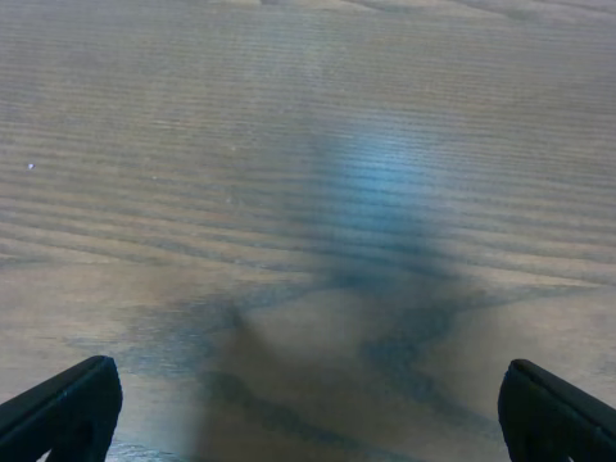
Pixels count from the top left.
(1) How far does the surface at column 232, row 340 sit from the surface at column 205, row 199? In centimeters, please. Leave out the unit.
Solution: 6.9
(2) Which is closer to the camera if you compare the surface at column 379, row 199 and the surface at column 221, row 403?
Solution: surface at column 221, row 403
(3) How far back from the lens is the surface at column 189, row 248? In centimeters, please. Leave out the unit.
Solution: 19.1
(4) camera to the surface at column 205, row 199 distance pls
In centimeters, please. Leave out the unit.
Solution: 20.2
